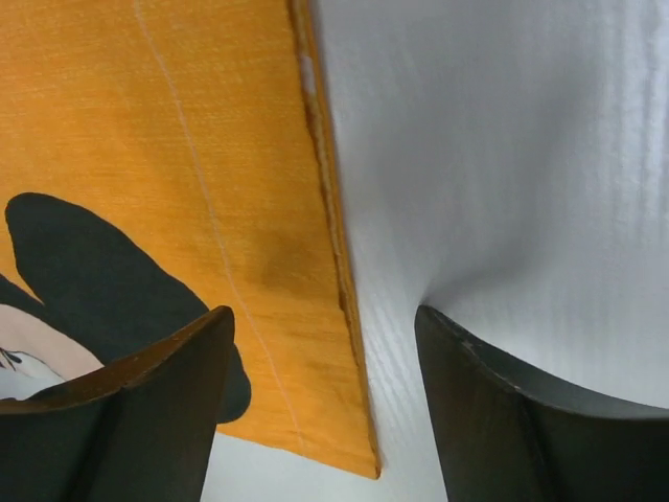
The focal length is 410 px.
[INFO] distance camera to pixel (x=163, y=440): 8.4 cm
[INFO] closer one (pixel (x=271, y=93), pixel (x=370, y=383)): Pixel (x=271, y=93)
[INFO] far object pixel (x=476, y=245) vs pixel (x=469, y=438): Pixel (x=476, y=245)
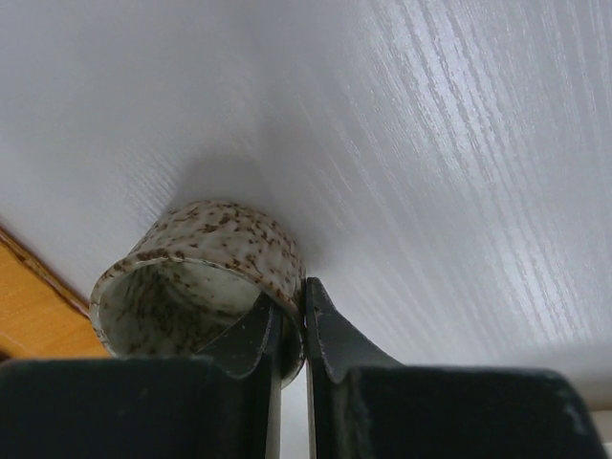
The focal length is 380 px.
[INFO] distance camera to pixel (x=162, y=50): 11.1 cm
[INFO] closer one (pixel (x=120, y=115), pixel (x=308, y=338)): Pixel (x=308, y=338)
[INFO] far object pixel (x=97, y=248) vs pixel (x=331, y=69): Pixel (x=97, y=248)
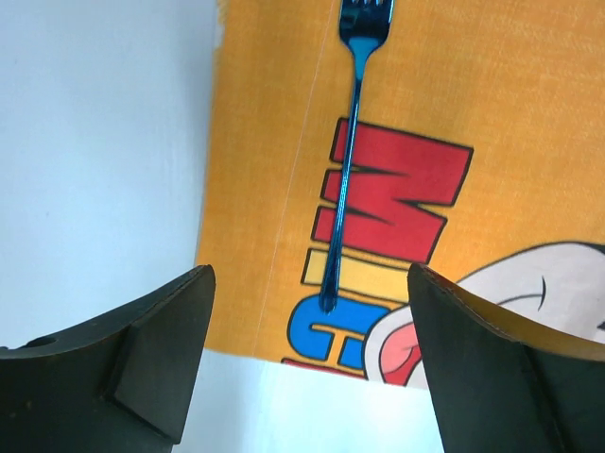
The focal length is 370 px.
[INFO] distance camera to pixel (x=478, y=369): 8.6 cm
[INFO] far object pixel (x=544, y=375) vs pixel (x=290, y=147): Pixel (x=290, y=147)
